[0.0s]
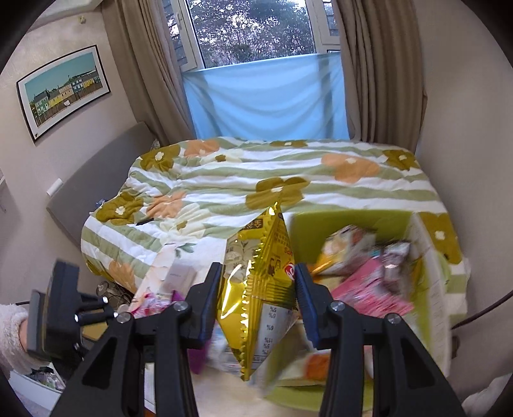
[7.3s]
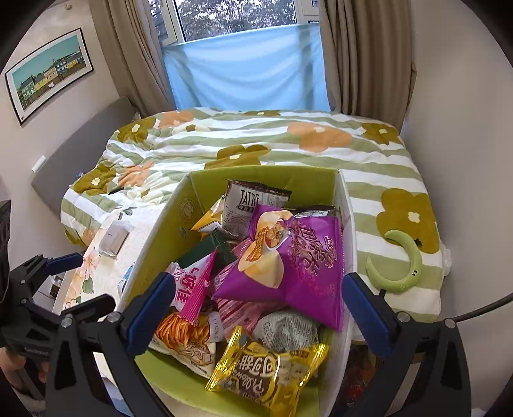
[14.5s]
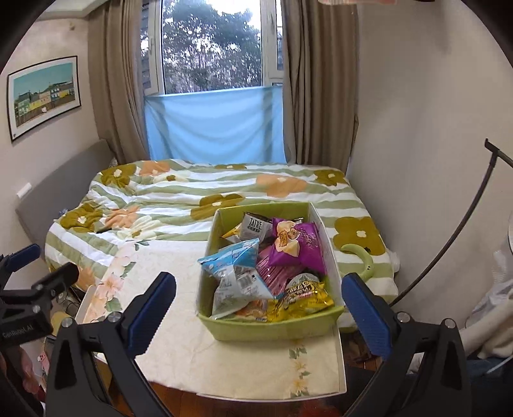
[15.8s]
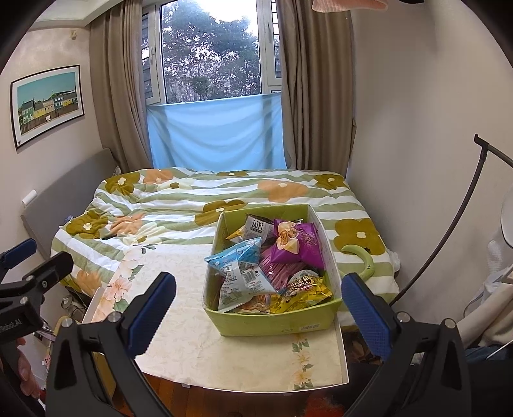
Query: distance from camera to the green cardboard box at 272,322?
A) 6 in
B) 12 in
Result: B
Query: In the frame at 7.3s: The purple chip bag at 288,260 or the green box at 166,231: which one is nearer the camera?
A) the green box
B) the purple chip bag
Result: B
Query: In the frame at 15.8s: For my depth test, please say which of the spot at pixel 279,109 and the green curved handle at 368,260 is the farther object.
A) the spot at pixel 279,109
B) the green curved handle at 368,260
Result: A
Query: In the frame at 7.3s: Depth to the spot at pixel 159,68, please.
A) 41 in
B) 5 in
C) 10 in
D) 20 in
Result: A
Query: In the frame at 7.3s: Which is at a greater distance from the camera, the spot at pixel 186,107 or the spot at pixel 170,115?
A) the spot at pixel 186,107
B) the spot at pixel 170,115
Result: A
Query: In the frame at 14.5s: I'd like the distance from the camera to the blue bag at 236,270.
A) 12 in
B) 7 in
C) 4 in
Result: A
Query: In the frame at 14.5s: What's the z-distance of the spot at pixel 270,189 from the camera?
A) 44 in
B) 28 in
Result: A
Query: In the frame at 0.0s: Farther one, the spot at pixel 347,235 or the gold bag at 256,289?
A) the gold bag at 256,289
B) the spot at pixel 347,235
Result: B
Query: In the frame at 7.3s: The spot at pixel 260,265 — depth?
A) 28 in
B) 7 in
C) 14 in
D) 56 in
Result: B
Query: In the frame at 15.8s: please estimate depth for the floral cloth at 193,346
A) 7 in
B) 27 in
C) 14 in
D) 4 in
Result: C
